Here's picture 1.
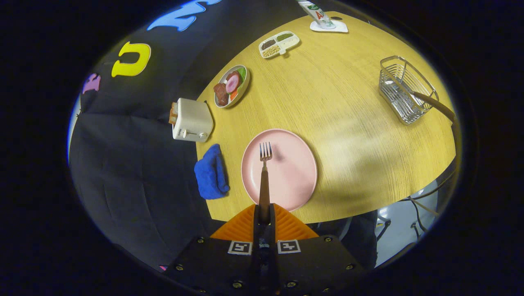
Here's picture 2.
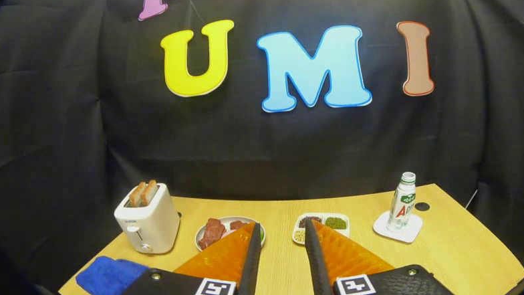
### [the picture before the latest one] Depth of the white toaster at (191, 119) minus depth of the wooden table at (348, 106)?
Approximately 244 millimeters.

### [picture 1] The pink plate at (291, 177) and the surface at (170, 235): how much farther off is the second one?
Approximately 184 millimeters.

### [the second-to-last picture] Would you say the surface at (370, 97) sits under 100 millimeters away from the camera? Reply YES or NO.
NO.

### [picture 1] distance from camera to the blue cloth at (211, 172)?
Approximately 400 millimeters.

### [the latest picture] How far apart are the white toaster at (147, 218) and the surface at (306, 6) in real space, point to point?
Approximately 931 millimeters.

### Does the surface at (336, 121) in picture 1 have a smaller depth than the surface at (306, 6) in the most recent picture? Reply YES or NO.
YES.

